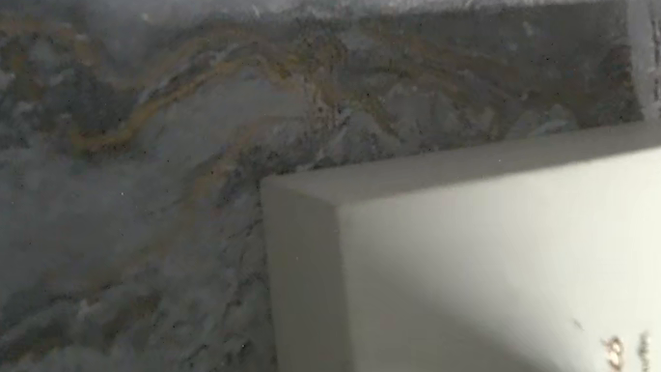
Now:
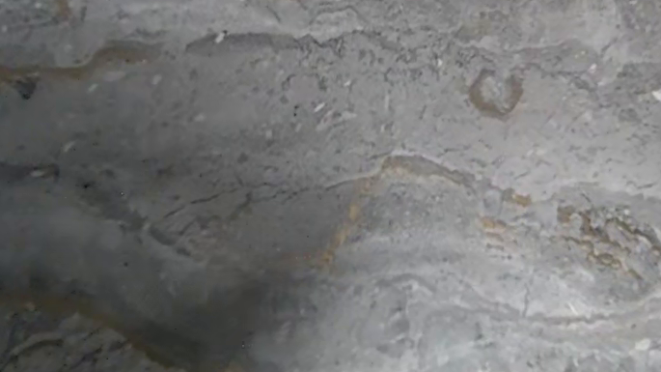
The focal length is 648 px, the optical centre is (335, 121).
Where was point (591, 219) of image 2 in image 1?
out of view
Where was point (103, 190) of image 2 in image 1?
out of view
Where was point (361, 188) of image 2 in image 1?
out of view
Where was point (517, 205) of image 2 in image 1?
out of view
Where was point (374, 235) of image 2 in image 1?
out of view
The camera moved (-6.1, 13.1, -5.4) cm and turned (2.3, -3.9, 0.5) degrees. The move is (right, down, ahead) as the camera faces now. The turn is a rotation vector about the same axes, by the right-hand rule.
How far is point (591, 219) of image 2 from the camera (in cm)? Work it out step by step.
In image 1: out of view, so can't triangulate
Depth by eye: about 16.2 cm
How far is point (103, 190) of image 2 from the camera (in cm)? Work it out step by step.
In image 1: out of view, so can't triangulate
Depth by eye: about 12.6 cm
